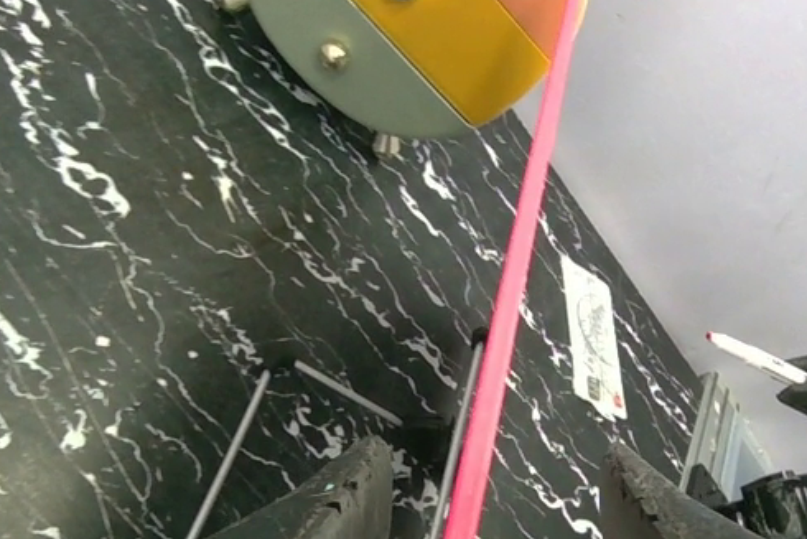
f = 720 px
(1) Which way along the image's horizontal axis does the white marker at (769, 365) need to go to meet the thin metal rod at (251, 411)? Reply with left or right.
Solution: left
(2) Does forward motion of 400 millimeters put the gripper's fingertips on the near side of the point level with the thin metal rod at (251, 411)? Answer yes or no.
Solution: no
